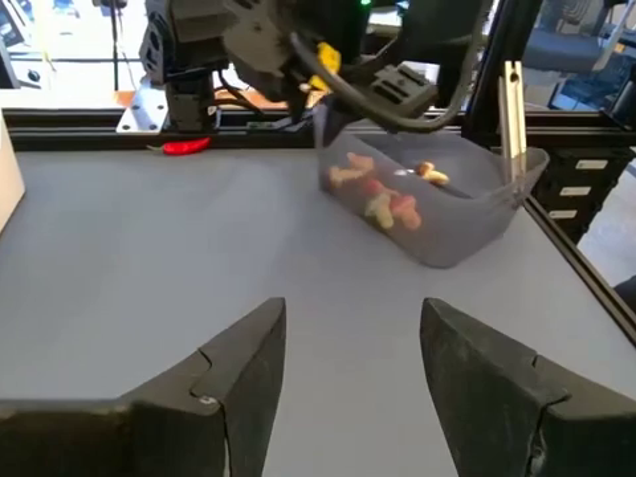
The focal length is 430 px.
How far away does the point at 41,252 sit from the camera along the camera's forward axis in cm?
35.9

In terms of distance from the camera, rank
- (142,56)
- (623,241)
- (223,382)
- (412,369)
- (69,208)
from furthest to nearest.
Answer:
(623,241), (142,56), (69,208), (412,369), (223,382)

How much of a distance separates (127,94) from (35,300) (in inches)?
13.50

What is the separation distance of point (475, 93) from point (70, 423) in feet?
1.809

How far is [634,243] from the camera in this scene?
171.8cm

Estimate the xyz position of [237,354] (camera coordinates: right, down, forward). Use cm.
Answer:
(-1.4, 2.0, 7.3)

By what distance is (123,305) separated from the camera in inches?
12.73

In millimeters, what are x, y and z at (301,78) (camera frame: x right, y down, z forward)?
(-11, -103, 277)

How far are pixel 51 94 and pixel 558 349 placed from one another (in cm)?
64.2

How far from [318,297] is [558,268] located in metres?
0.224

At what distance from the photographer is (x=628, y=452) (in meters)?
0.044

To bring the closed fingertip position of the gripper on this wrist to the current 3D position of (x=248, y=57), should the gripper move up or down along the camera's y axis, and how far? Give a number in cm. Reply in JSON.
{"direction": "up", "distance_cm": 13.2}

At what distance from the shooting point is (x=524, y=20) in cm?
45.6

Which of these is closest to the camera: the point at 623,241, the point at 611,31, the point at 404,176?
the point at 404,176

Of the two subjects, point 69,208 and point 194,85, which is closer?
point 69,208

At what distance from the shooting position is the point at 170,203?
422mm

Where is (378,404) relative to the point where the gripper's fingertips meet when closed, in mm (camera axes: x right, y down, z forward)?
(29, 87, 166)

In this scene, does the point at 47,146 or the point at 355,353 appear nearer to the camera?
the point at 355,353

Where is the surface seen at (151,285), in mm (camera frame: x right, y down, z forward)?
(-132, 38, 340)

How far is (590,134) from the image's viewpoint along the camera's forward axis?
565 mm

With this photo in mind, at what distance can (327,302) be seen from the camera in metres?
0.339

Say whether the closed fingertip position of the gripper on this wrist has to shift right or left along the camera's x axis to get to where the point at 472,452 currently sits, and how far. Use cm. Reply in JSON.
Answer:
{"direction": "right", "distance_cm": 1.8}

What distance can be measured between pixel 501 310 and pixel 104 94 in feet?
1.785

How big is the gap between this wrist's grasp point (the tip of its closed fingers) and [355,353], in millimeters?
205

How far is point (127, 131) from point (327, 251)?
27.8 centimetres

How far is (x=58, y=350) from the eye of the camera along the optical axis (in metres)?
0.290

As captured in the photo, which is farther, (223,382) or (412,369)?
(412,369)
